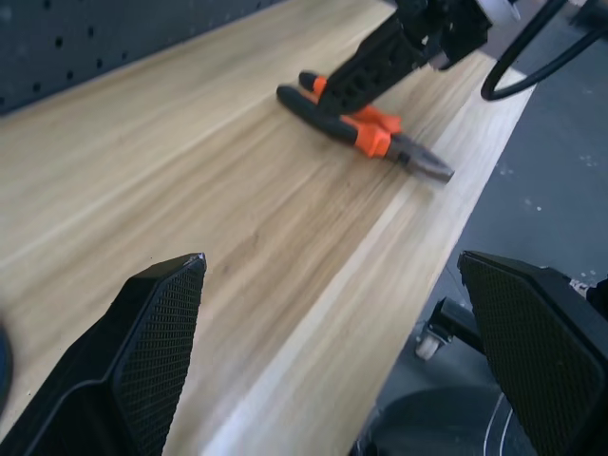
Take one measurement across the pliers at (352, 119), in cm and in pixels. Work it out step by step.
True size: about 15.0 cm
Opposite edges: (287, 85), (452, 173)
Apparent size = sqrt((452 - 287)^2 + (173 - 85)^2) = 187 px
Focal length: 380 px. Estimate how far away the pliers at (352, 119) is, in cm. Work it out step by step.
Distance from the camera = focal length * true size / apparent size = 380 * 15.0 / 187 = 30.5 cm
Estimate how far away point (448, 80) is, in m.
0.396
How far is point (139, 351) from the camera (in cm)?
6.4
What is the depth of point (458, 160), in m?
0.318
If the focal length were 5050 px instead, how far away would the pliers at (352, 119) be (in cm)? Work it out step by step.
Distance from the camera = focal length * true size / apparent size = 5050 * 15.0 / 187 = 405.1 cm
